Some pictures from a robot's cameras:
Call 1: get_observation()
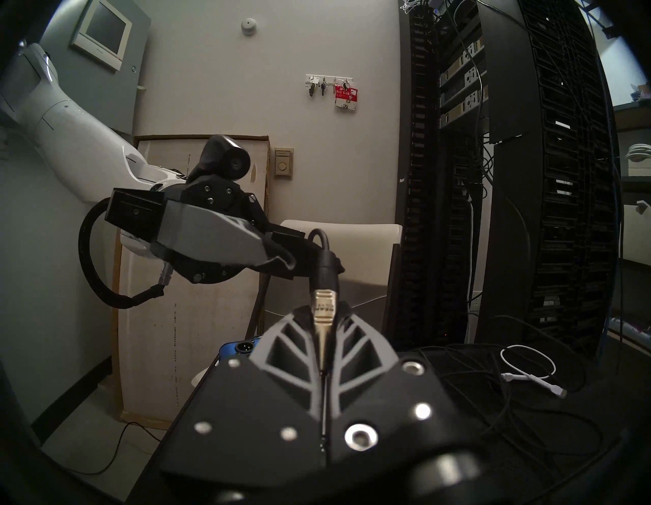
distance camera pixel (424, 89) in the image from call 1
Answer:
97.0 cm
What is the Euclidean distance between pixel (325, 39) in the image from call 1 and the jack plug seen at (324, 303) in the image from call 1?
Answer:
138.2 cm
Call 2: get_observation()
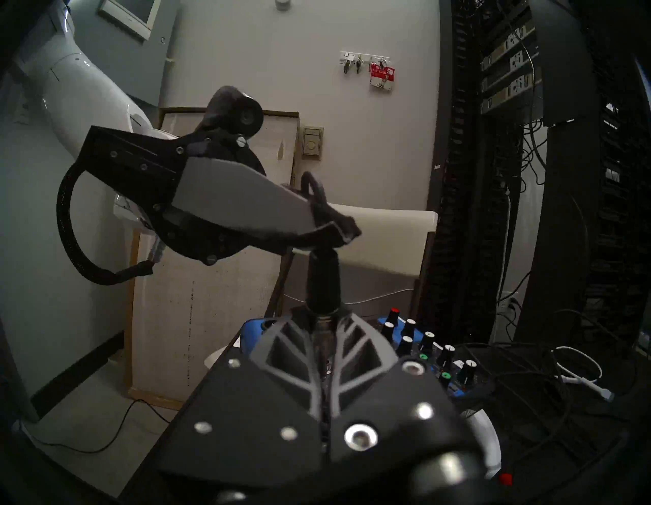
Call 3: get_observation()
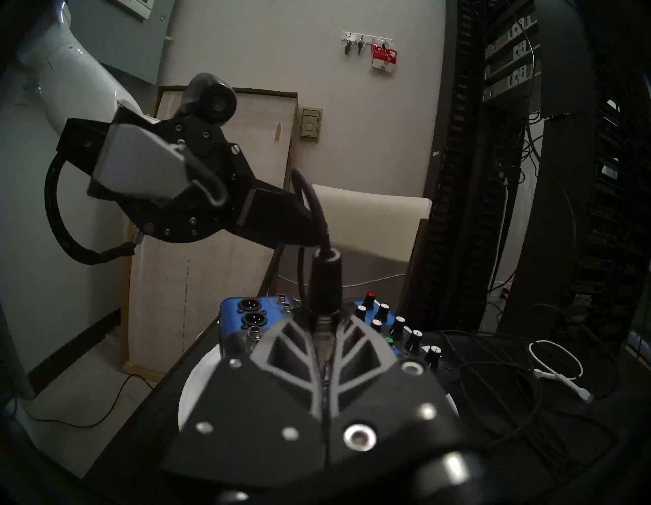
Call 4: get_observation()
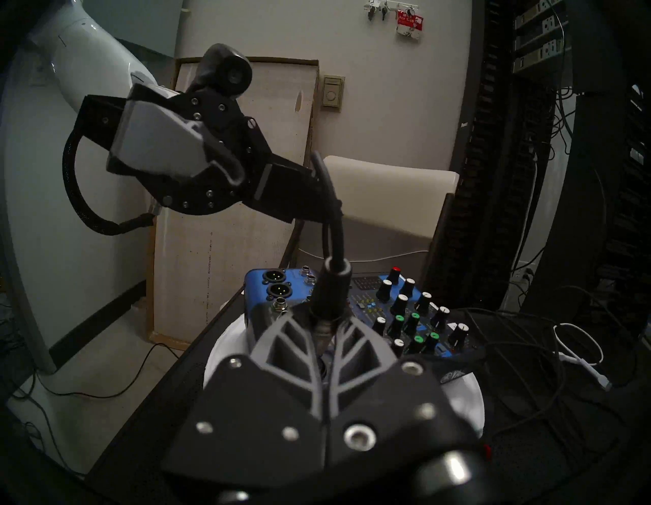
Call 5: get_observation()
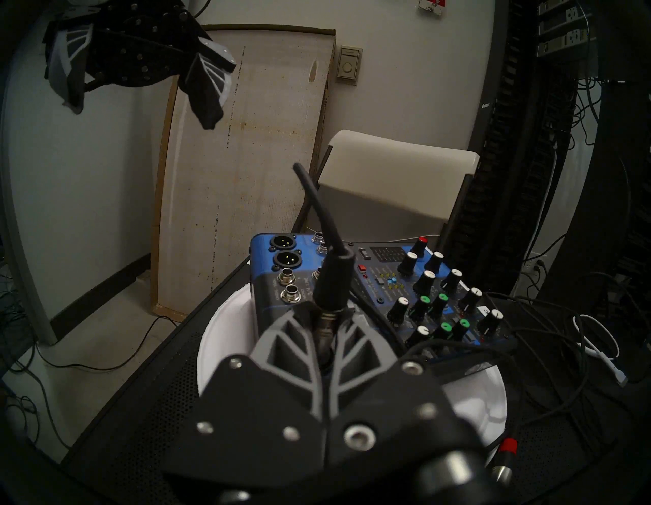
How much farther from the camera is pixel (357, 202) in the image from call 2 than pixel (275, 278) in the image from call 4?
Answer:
86.4 cm
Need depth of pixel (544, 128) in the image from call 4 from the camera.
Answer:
79.9 cm
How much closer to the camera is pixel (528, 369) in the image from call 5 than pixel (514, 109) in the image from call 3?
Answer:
58.0 cm
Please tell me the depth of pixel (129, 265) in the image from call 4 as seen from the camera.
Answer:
116.4 cm
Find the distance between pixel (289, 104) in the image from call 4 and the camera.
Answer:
90.2 cm
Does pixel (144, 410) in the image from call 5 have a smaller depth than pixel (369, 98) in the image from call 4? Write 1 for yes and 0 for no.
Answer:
1
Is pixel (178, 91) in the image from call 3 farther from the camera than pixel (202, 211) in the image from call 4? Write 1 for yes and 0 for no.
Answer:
1
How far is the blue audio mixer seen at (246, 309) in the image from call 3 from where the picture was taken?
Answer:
22.5 cm
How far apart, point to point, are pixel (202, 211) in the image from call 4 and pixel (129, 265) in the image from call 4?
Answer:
135.1 cm
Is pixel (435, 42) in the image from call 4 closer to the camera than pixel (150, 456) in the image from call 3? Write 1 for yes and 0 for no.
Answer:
0
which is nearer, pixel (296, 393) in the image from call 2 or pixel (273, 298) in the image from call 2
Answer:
pixel (296, 393) in the image from call 2
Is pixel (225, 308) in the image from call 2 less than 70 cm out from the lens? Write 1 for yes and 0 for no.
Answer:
0
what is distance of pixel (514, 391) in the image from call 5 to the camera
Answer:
17.7 cm
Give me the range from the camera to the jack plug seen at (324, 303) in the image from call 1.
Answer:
10.5 cm
